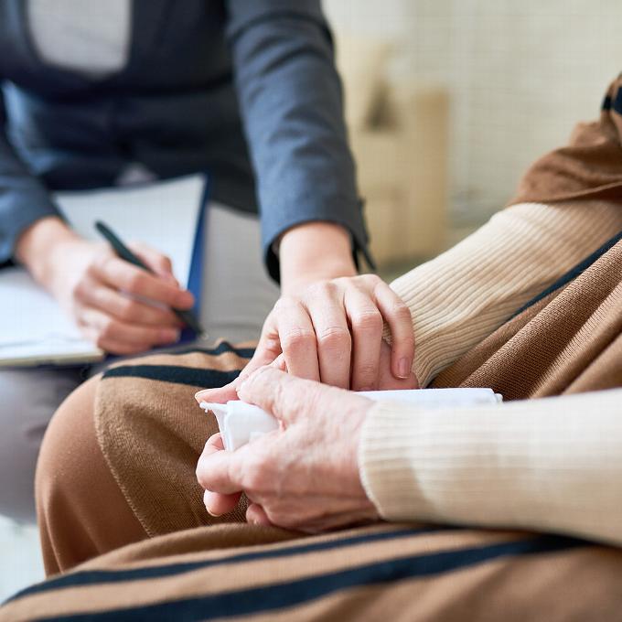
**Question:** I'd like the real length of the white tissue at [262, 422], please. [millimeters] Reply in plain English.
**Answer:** At its longest, the white tissue at [262, 422] measures roughly 168 millimetres.

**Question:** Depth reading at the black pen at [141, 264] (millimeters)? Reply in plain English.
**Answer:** From where the picture was taken, the black pen at [141, 264] is about 972 millimetres away.

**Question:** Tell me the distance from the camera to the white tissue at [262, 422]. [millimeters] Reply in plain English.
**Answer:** The distance between the camera and the white tissue at [262, 422] comes out to 667 millimetres.

